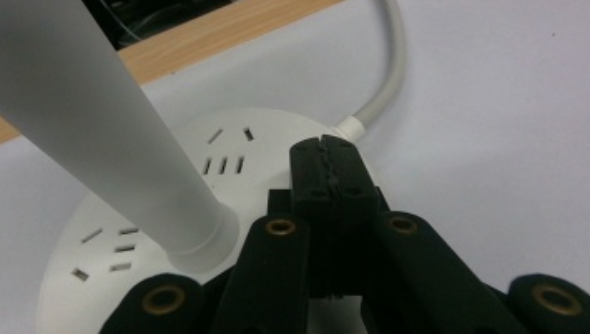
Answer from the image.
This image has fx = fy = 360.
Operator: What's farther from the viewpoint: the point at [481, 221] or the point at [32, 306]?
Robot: The point at [32, 306]
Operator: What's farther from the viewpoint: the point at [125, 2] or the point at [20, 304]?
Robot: The point at [125, 2]
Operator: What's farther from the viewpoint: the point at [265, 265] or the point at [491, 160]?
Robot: The point at [491, 160]
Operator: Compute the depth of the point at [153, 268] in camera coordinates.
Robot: About 10.2 centimeters
